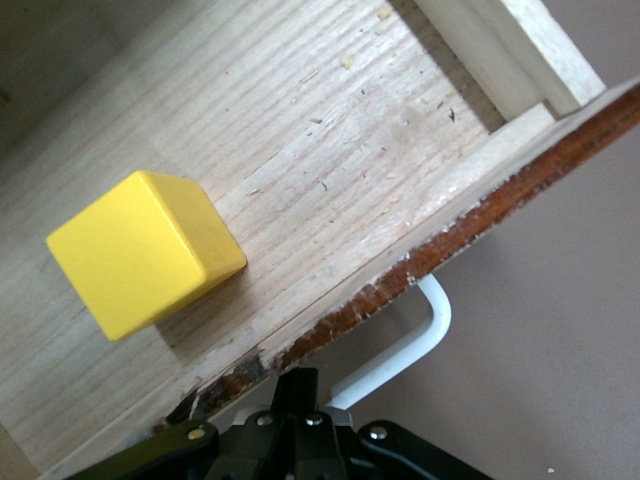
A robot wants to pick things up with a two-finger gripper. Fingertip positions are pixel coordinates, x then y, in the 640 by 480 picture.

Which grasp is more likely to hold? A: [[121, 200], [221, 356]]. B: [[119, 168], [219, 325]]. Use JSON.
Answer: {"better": "B", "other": "blocked"}

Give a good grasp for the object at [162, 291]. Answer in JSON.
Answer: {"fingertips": [[141, 167], [187, 329]]}

